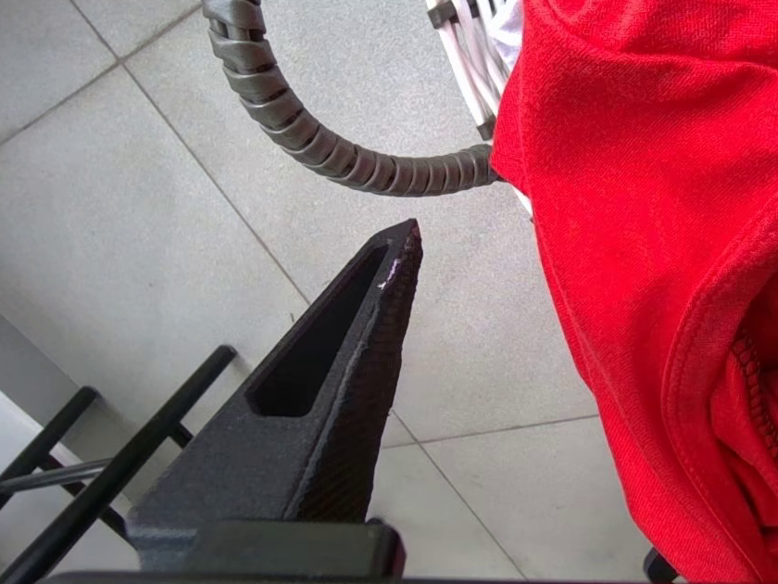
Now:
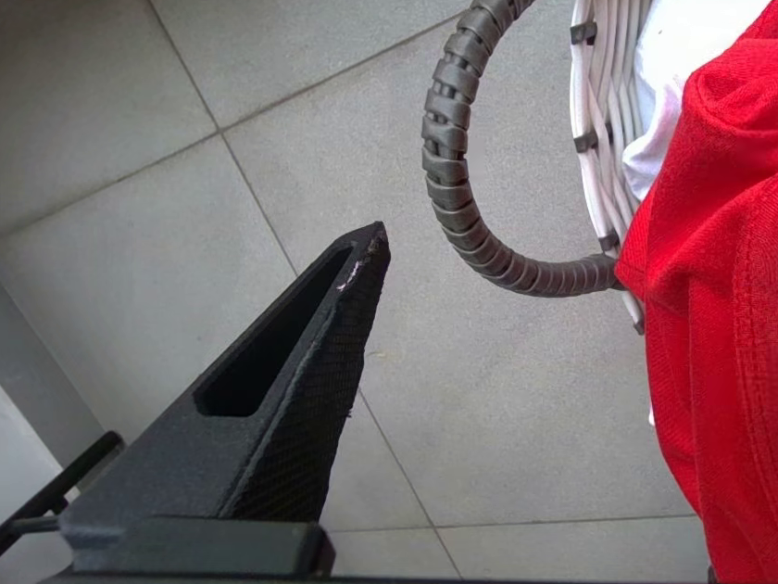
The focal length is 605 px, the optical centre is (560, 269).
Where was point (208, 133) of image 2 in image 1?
[108, 64]
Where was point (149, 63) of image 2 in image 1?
out of view
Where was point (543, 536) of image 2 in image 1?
[523, 439]
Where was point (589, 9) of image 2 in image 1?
out of view
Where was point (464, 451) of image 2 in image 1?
[435, 368]
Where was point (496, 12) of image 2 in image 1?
out of view
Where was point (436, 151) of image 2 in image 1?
[228, 31]
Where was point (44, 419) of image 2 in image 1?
[14, 382]
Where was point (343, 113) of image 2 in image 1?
hidden
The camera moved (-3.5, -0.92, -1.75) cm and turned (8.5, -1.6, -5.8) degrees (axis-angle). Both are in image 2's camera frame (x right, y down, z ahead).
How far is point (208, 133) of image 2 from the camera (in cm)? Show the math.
Match in image 1: (108, 64)
Lens distortion: small
Corrected for the turn = (108, 64) rotated by (-8.5, 1.6, 5.8) degrees = (169, 122)
Shift in x = 169 − 208 = -39 px
Pixels from centre = 169 − 560 = -391 px
Depth = (focal length × move right − pixels from centre × move ahead) ÷ shift = (605 × (-3.5) − (-391) × (-1.75)) ÷ (-39) = (-2117.5 − 684.25) ÷ (-39) = -2801.75 ÷ (-39) = 71.8 cm
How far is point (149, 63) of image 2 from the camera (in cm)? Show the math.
Match in image 1: out of view, so can't triangulate
Depth ≈ 68.5 cm
